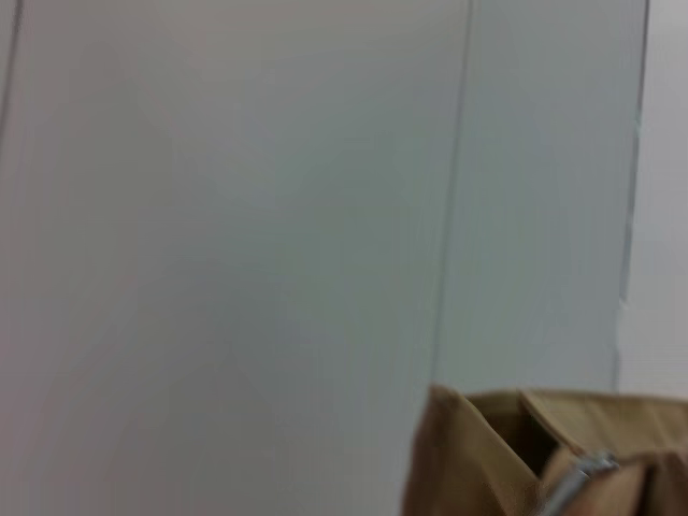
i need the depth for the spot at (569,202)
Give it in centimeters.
78
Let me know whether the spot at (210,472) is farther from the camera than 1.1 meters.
No.
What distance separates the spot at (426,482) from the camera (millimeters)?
242
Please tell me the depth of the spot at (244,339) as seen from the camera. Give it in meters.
0.47
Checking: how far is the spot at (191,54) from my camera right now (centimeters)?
42
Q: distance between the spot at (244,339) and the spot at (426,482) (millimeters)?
247
